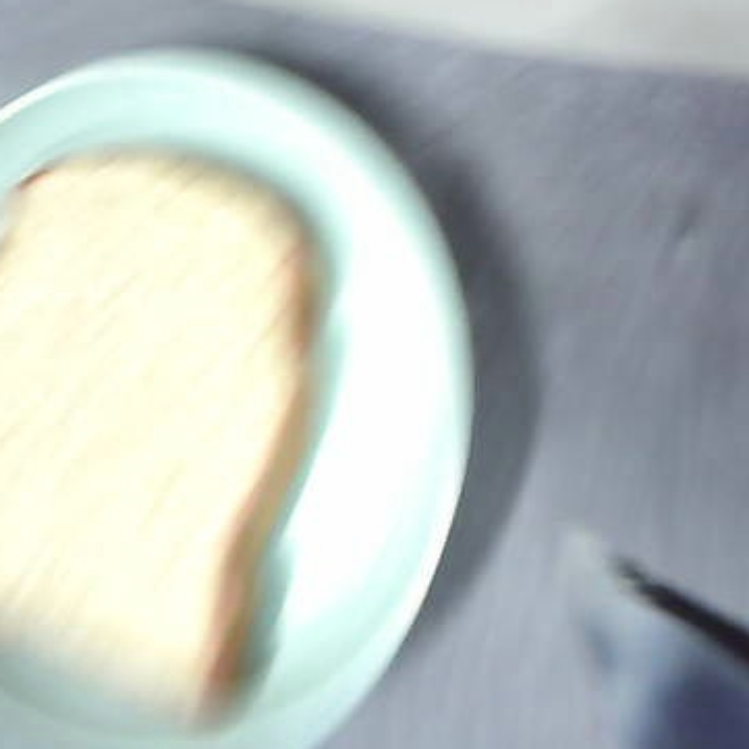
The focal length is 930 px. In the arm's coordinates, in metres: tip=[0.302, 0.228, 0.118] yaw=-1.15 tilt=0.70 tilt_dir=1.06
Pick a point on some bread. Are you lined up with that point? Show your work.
Bread: at (102, 480)
Going straight down, the gripper lands at: (469, 565)
Error right in the picture ~ -0.096 m
Error up in the picture ~ 0.021 m
Picture right, in the arm's axes = (cos(yaw), sin(yaw)) = (cos(-1.15), sin(-1.15)) = (0.408, -0.913)
Picture up, in the arm's axes = (-sin(yaw), cos(yaw)) = (0.913, 0.408)
Move = error right * picture right + error up * picture up = -0.096 * (0.408, -0.913) + 0.021 * (0.913, 0.408) = (-0.020, 0.096) m
Target = tip + move = (0.302, 0.228) + (-0.020, 0.096) = (0.282, 0.324) m
Distance to move = sqrt((-0.020)**2 + 0.096**2) = 0.098 m
Lined up (within 0.02 m)? 0.098 >= 0.02, so no
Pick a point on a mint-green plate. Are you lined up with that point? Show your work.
Mint-green plate: at (357, 546)
Going straight down, the gripper lands at: (469, 565)
Error right in the picture ~ -0.029 m
Error up in the picture ~ 0.004 m
Picture right, in the arm's axes = (cos(yaw), sin(yaw)) = (cos(-1.15), sin(-1.15)) = (0.408, -0.913)
Picture up, in the arm's axes = (-sin(yaw), cos(yaw)) = (0.913, 0.408)
Move = error right * picture right + error up * picture up = -0.029 * (0.408, -0.913) + 0.004 * (0.913, 0.408) = (-0.008, 0.028) m
Target = tip + move = (0.302, 0.228) + (-0.008, 0.028) = (0.294, 0.256) m
Distance to move = sqrt((-0.008)**2 + 0.028**2) = 0.029 m
Lined up (within 0.02 m)? 0.029 >= 0.02, so no
